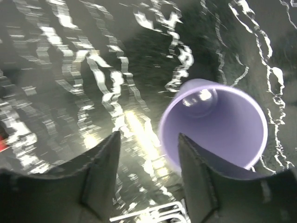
- What's the distance from the claw tips to the lavender cup at (218, 125)? Tell me briefly.
- Roughly 11.9 centimetres.
